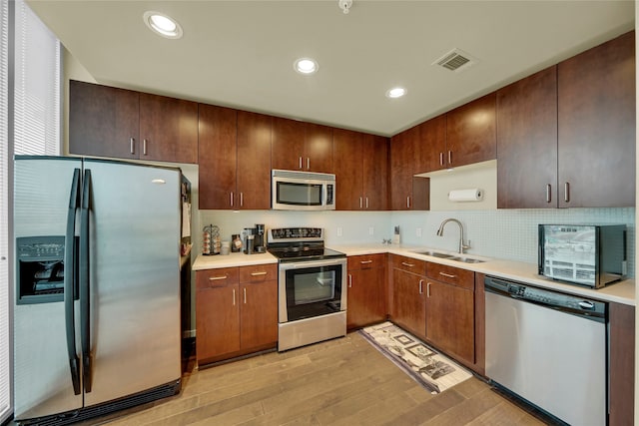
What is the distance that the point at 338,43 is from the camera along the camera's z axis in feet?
4.80

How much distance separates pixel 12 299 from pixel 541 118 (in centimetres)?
409

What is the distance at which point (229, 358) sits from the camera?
7.14 feet

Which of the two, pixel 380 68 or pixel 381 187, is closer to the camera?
pixel 380 68

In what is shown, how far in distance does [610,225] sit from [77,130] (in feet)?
13.2

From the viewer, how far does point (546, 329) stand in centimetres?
152

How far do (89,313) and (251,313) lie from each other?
1147mm

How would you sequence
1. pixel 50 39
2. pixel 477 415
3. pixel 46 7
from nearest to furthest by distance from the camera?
pixel 46 7, pixel 477 415, pixel 50 39

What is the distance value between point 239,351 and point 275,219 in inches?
57.0

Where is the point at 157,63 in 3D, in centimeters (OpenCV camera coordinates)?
(-120, -110, 168)

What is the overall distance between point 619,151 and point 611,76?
0.47 metres

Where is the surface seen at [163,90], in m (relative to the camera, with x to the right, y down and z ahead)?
(-1.41, -1.10, 2.04)

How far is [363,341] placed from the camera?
248 cm

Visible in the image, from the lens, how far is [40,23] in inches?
74.9

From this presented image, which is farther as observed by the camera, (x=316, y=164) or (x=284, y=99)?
(x=316, y=164)

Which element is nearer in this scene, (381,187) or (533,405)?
(533,405)

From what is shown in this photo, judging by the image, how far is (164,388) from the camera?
5.68ft

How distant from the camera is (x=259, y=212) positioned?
2816 mm

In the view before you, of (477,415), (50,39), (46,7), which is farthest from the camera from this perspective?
(50,39)

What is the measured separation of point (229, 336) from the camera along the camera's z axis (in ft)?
6.93

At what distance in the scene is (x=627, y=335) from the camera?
1.23 m

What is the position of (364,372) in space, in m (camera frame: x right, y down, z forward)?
(0.40, 1.42, 2.01)

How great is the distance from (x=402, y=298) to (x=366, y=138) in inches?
83.3
